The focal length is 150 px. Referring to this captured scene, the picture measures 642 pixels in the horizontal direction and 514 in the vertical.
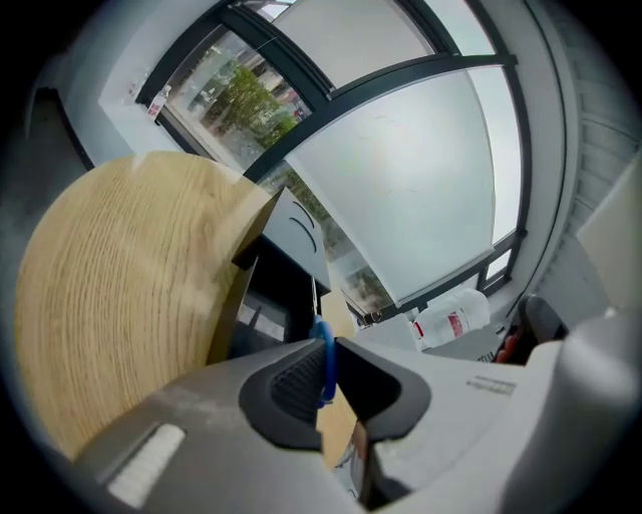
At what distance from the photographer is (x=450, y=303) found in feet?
2.283

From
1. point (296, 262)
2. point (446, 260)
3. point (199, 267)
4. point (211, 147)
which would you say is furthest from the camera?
point (446, 260)

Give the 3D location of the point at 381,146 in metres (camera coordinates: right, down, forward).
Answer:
(0.295, -0.579, 0.640)

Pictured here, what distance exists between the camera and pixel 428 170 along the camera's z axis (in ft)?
2.285

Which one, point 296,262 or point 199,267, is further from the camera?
point 296,262

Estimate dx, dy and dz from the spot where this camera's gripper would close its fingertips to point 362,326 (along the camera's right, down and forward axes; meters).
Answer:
(0.339, 0.551, 1.158)

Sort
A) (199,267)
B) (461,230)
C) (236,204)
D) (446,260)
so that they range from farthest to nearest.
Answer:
(446,260)
(461,230)
(236,204)
(199,267)

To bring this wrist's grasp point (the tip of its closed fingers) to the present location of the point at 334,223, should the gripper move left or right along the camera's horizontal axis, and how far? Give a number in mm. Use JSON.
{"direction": "right", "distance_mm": 58}

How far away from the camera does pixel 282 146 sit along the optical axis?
1.816 feet

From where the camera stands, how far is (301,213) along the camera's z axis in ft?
1.130

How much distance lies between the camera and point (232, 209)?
253 millimetres

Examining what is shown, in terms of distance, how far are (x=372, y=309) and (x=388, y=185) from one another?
1.222 meters

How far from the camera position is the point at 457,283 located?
121.3 centimetres

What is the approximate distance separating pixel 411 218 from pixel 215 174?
1.026m

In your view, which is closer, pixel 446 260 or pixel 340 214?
pixel 340 214

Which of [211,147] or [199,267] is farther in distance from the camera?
[211,147]

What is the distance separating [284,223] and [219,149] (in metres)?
0.835

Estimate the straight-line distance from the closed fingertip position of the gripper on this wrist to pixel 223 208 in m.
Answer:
0.266

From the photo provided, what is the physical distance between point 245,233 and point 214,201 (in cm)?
8.0

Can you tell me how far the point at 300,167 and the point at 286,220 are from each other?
0.601m

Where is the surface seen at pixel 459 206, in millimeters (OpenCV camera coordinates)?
(953, -372, 818)

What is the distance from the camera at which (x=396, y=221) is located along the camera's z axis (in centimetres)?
90.4

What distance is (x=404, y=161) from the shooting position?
2.226 ft

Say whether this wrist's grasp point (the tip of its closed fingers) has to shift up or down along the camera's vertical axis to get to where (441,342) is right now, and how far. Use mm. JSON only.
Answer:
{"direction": "down", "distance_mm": 434}

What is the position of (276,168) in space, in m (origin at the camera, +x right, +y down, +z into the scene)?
(-0.240, -0.462, 0.681)

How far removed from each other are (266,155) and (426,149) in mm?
832

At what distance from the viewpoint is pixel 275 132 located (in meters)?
0.607
